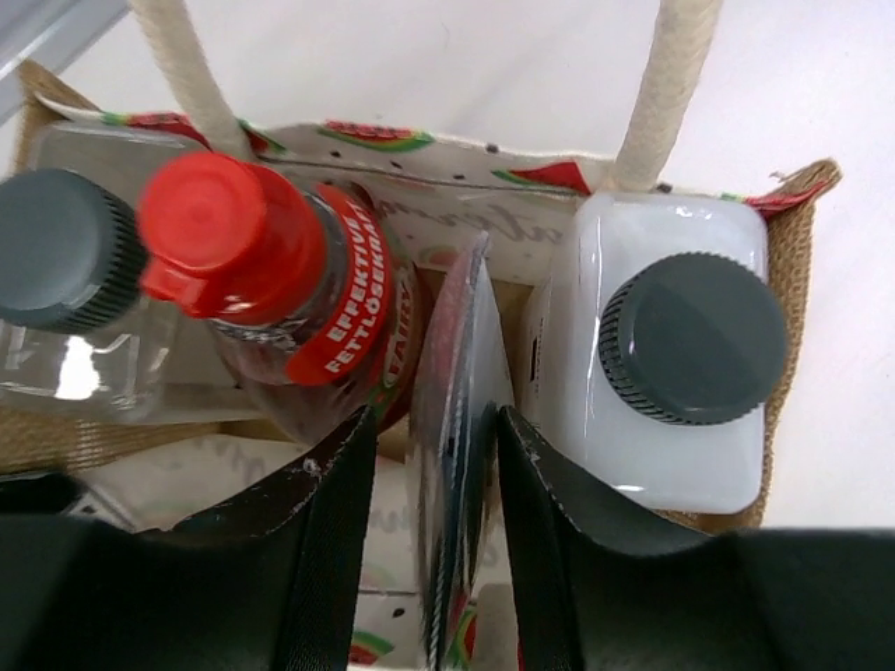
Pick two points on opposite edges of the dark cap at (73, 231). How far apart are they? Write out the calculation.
Real size ~ 3.5 cm
Endpoints: (73, 174), (73, 333)
Size in pixels = 333 - 174 = 159 px
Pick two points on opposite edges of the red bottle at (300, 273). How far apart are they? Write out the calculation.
Real size ~ 5.0 cm
Endpoints: (220, 353), (366, 209)
Size in pixels = sqrt((366 - 220)**2 + (353 - 209)**2) = 205 px
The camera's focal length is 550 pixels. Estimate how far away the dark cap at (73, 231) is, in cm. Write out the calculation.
Depth = focal length * real size / size in pixels = 550 * 3.5 / 159 = 12.1 cm
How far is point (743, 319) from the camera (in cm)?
10.8
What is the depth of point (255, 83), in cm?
31.3
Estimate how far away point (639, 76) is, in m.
0.306
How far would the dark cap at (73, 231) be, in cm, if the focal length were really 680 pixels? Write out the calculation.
Depth = focal length * real size / size in pixels = 680 * 3.5 / 159 = 15.0 cm
